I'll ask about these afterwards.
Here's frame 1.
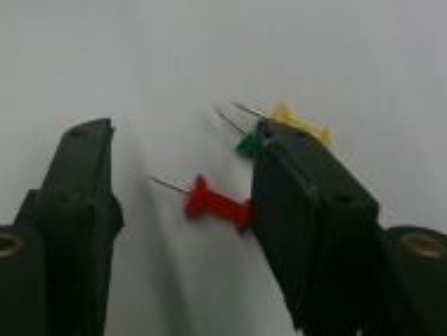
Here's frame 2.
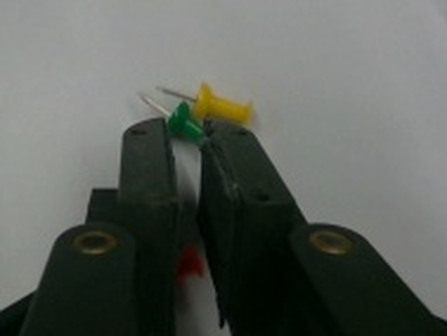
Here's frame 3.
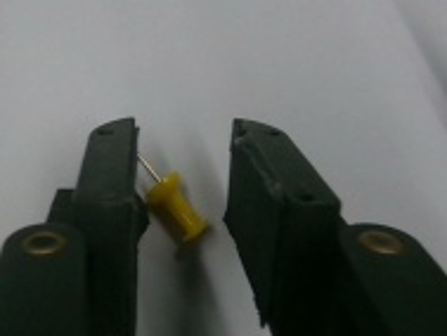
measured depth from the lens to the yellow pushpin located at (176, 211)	106 millimeters
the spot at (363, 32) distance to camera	137 millimeters
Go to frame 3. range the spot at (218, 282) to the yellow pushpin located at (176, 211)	18 millimeters
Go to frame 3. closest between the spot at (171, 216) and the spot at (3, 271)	the spot at (3, 271)
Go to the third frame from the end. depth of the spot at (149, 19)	131 millimeters
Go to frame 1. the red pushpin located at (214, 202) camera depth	116 millimeters
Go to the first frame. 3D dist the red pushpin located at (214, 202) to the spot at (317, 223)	46 millimeters
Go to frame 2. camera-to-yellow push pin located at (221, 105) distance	114 millimeters
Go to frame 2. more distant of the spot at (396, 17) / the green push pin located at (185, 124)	the spot at (396, 17)
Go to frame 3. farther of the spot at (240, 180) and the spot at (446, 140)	the spot at (446, 140)
